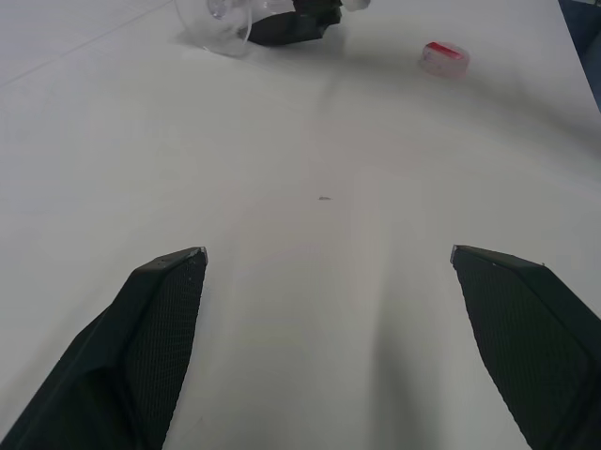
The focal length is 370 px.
Of the red-and-white cap @ x=443, y=56 and the spot at x=542, y=382, the one in front from the camera's view is the spot at x=542, y=382.
The depth at the spot at x=490, y=366 is 0.082 m.
The estimated depth of the spot at x=244, y=387 from the camera is 0.123 m.
Looking at the spot at x=329, y=431 and the spot at x=405, y=357, the one further back is the spot at x=405, y=357.
Between the red-and-white cap @ x=443, y=56 and the spot at x=329, y=431, the distance is 0.307 m.
